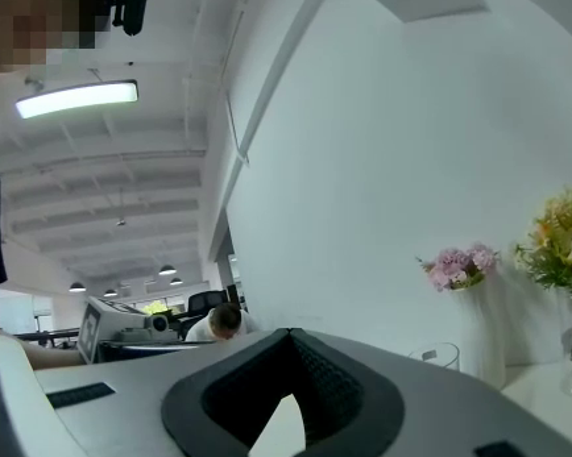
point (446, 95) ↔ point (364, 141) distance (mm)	256
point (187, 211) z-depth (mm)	4194
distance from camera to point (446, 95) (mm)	315
